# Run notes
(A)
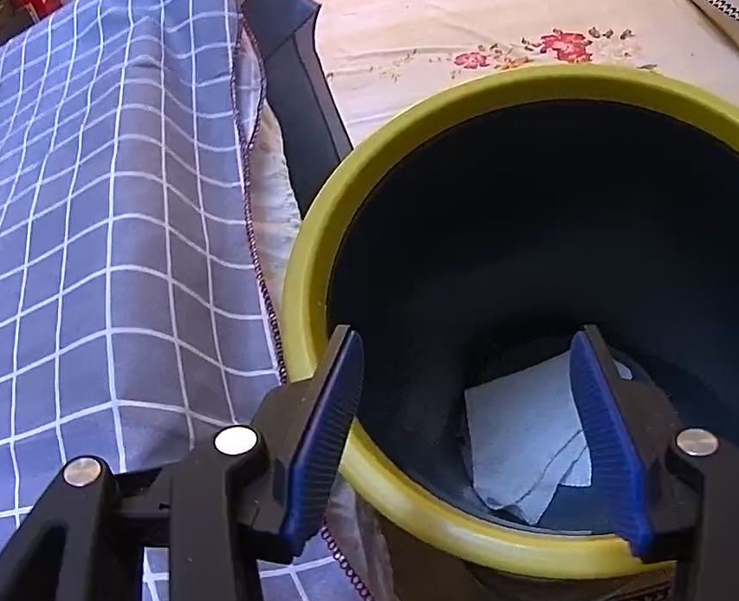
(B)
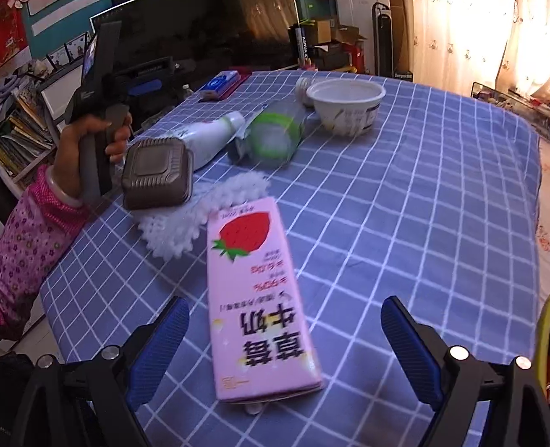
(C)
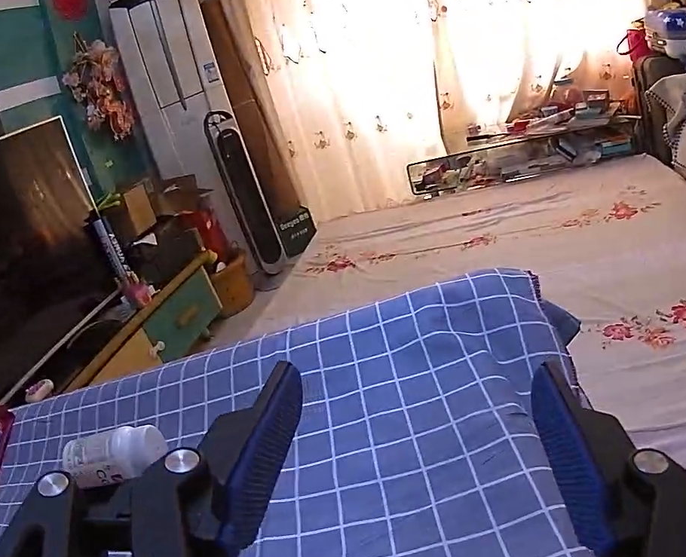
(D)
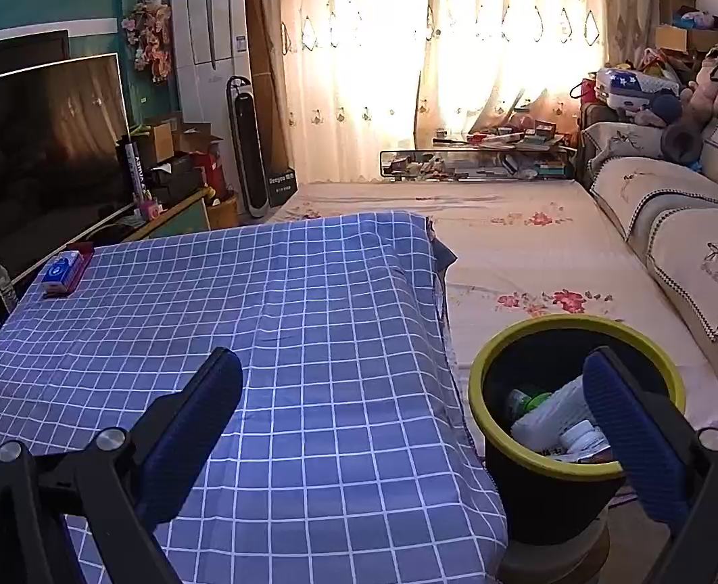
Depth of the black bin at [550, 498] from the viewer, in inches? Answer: ~13.9 inches
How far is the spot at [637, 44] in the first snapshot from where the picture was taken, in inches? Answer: ~36.8 inches
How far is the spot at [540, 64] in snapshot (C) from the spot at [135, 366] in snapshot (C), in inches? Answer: ~98.4 inches
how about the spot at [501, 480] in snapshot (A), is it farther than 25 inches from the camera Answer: no
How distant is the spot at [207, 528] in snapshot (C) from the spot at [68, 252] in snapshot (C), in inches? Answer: ~81.4 inches
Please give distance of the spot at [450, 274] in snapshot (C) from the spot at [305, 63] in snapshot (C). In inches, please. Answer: ~66.9 inches
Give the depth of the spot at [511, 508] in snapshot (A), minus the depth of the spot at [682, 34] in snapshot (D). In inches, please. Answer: -44.2 inches
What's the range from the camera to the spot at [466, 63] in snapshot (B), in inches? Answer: ~62.7 inches
